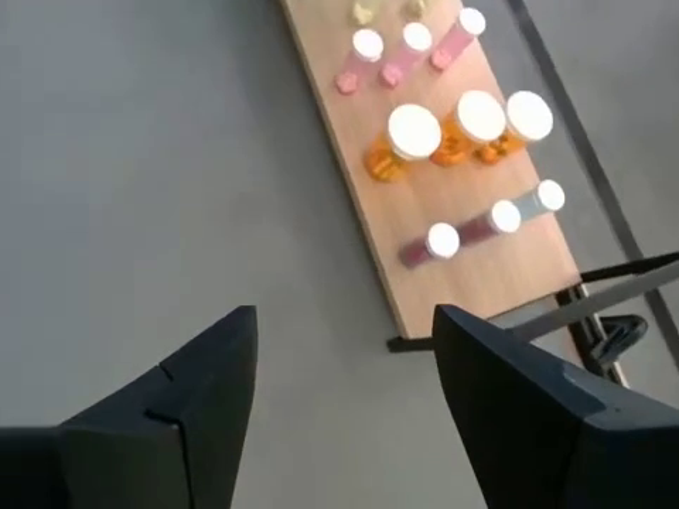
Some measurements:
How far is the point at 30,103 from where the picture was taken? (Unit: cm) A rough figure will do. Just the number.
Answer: 38
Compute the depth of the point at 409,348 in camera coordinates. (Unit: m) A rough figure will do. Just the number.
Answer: 0.39
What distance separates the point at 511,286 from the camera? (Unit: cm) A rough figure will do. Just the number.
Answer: 43
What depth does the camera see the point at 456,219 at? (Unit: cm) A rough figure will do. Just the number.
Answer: 43
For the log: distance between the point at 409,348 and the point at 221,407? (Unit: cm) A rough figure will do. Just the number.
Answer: 33
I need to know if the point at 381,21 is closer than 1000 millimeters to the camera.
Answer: Yes.
